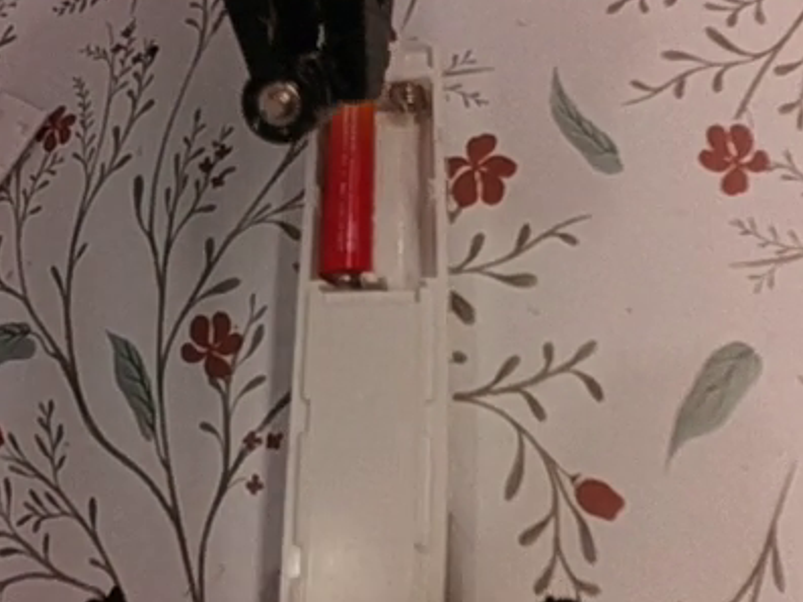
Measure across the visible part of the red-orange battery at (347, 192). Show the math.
Physical size ≈ 1.0 cm
Edge pixels: (323, 192), (374, 194)
Apparent size = √((374 - 323)² + (194 - 192)²) = 51 px
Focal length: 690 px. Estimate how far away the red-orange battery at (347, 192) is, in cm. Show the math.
Distance = focal length × physical size / apparent size = 690 × 1.0 / 51 = 13.5 cm
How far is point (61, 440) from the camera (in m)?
0.159
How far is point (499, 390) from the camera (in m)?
0.140
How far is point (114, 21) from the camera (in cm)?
20.2
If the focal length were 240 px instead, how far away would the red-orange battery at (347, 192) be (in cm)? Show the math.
Distance = focal length × physical size / apparent size = 240 × 1.0 / 51 = 4.7 cm
